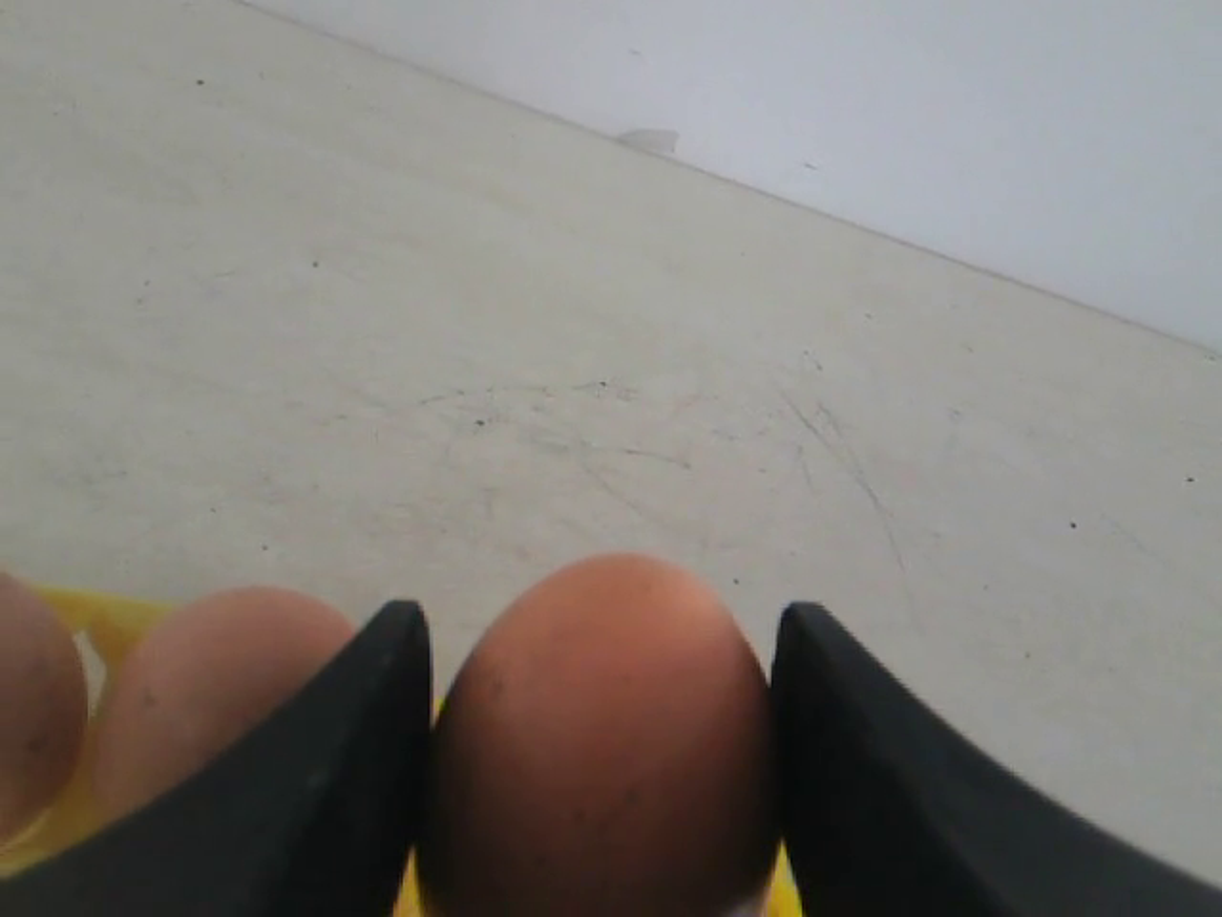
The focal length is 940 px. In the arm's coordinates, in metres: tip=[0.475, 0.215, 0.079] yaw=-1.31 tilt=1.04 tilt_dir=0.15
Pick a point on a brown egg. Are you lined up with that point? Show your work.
Brown egg: at (600, 744)
Spot straight below the gripper: (603, 668)
Offset right in the image ≈ -0.003 m
Offset up in the image ≈ -0.016 m
Image right, in the arm's axes = (cos(yaw), sin(yaw)) = (cos(-1.31), sin(-1.31)) = (0.258, -0.966)
Image up, in the arm's axes = (-sin(yaw), cos(yaw)) = (0.966, 0.258)
Move = offset right × image right + offset up × image up = -0.003 × (0.258, -0.966) + (-0.016) × (0.966, 0.258) = (-0.016, -0.001) m
New position = tip + move = (0.475, 0.215) + (-0.016, -0.001) = (0.459, 0.214) m
Length of the move = √((-0.016)² + (-0.001)²) = 0.016 m
Lined up (within 0.02 m)? 0.016 < 0.02, so yes
